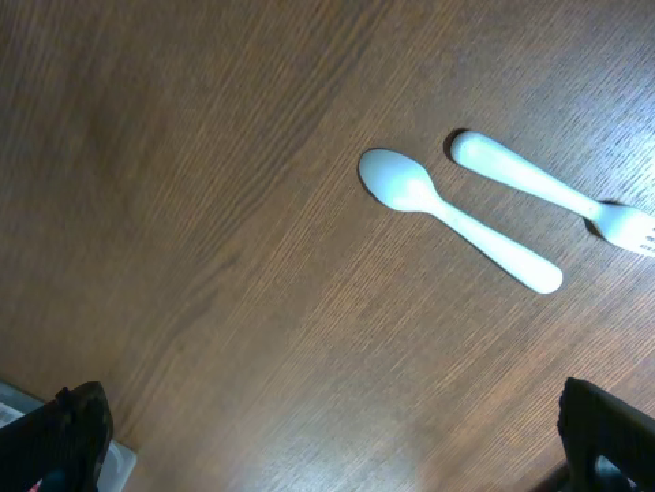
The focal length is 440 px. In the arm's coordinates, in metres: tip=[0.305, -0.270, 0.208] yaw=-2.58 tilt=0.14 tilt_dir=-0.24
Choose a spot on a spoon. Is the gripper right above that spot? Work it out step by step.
Spoon: at (396, 178)
Spot straight below the gripper: (356, 193)
Gap right in the picture ≈ 0.025 m
Gap up in the picture ≈ 0.013 m
Picture right, in the arm's axes = (cos(yaw), sin(yaw)) = (cos(-2.58), sin(-2.58)) = (-0.846, -0.533)
Picture up, in the arm's axes = (-sin(yaw), cos(yaw)) = (0.533, -0.846)
Move = gap right · picture right + gap up · picture up = 0.025 · (-0.846, -0.533) + 0.013 · (0.533, -0.846) = (-0.014, -0.024) m
New position = tip + move = (0.305, -0.270) + (-0.014, -0.024) = (0.291, -0.294) m
Distance to move = √((-0.014)² + (-0.024)²) = 0.028 m
Lined up (within 0.02 m)? 0.028 ≥ 0.02, so no
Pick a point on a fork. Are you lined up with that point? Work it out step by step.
Fork: at (629, 227)
Spot straight below the gripper: (356, 193)
Gap right in the picture ≈ 0.172 m
Gap up in the picture ≈ -0.015 m
Picture right, in the arm's axes = (cos(yaw), sin(yaw)) = (cos(-2.58), sin(-2.58)) = (-0.846, -0.533)
Picture up, in the arm's axes = (-sin(yaw), cos(yaw)) = (0.533, -0.846)
Move = gap right · picture right + gap up · picture up = 0.172 · (-0.846, -0.533) + (-0.015) · (0.533, -0.846) = (-0.154, -0.079) m
New position = tip + move = (0.305, -0.270) + (-0.154, -0.079) = (0.151, -0.349) m
Distance to move = √((-0.154)² + (-0.079)²) = 0.173 m
Lined up (within 0.02 m)? 0.173 ≥ 0.02, so no
